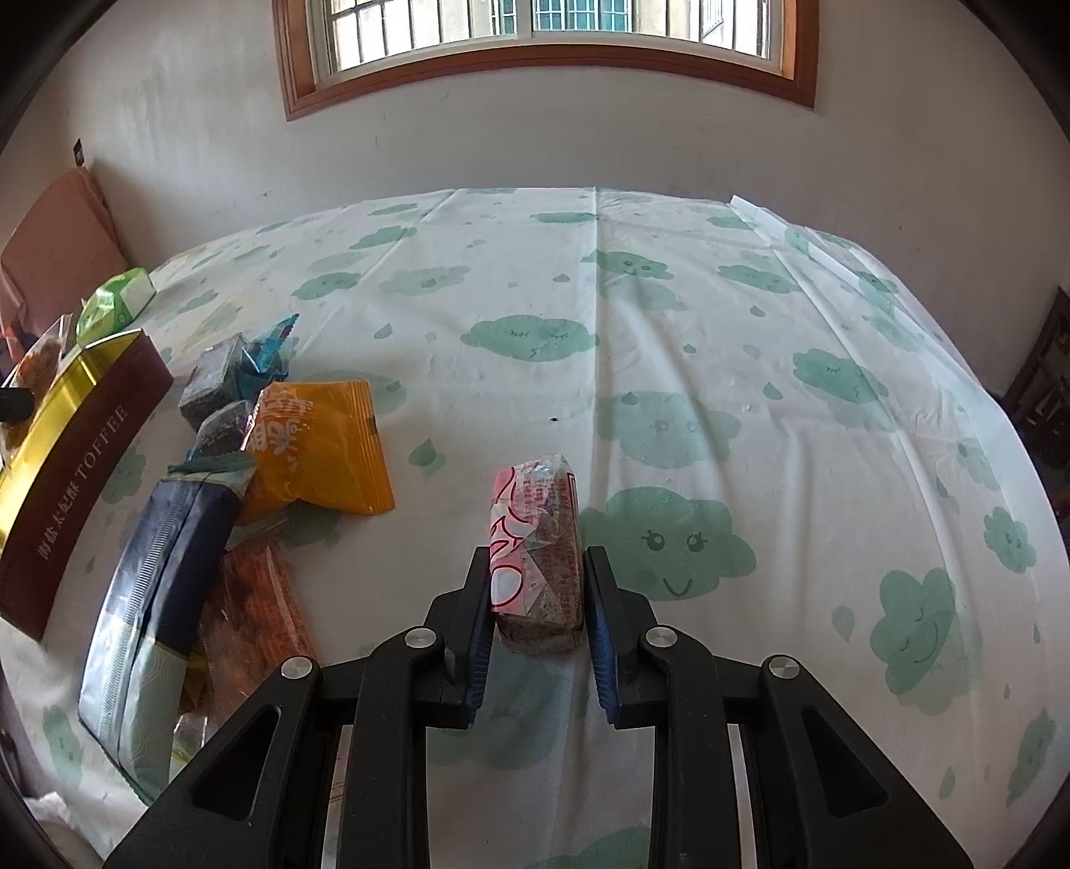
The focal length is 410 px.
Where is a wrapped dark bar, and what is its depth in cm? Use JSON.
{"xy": [539, 555], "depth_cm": 10.1}
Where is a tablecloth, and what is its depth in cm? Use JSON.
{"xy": [736, 374], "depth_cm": 19.2}
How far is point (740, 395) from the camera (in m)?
0.18
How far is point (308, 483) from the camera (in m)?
0.14
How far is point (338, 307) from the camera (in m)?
0.26
